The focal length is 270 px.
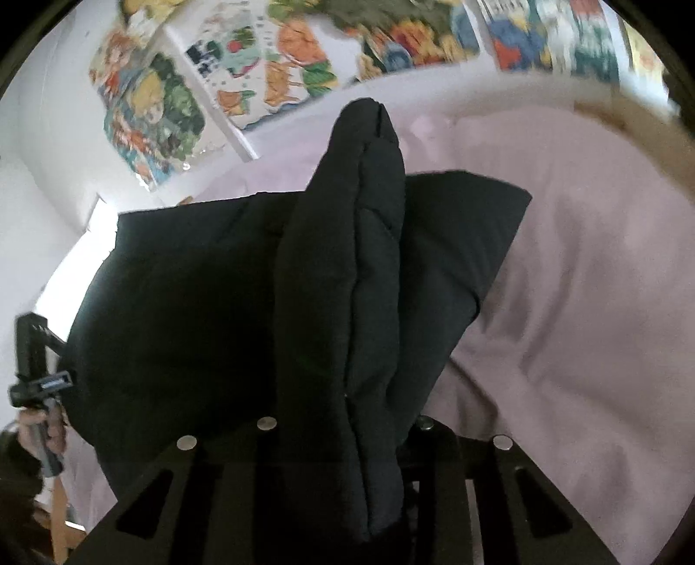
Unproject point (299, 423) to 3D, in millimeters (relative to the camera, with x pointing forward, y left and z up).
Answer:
(70, 13, -35)

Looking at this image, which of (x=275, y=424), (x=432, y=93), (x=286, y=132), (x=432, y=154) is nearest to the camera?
(x=275, y=424)

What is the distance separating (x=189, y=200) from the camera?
26.53 inches

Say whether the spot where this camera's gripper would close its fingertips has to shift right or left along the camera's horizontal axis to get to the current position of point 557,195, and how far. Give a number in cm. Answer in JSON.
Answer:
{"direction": "right", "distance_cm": 17.6}

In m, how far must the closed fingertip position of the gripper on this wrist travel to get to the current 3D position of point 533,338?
0.115

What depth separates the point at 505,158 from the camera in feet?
0.698

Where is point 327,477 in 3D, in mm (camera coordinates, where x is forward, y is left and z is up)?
(59, 4, -46)

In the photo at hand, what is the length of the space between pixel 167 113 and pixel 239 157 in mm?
263

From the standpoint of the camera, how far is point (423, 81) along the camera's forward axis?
0.318m

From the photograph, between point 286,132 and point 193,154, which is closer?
point 286,132

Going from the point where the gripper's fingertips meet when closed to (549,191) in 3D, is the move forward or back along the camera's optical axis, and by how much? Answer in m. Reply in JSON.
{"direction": "forward", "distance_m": 0.033}

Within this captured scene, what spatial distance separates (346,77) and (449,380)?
0.488 m

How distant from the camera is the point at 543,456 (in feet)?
0.294

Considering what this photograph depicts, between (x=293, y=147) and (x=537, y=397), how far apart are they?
50.7cm

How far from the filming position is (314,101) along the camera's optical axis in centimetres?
39.9

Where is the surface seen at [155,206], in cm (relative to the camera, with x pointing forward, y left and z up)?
(79.6, 72.6, 36.8)

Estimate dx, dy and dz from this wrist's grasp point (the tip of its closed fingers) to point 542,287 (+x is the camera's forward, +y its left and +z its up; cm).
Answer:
(1.4, -13.2, 4.6)

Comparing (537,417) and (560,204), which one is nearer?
(537,417)

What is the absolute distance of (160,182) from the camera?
67.5 cm

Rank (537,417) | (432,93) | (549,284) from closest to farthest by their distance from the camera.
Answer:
(537,417) → (549,284) → (432,93)

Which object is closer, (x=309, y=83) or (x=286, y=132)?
(x=309, y=83)

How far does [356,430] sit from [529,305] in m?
0.144

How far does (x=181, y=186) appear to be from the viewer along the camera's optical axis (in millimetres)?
678

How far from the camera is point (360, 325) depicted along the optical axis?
3.02 inches

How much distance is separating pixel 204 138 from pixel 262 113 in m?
0.200

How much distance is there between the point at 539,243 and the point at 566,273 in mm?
34

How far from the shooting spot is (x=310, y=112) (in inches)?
16.69
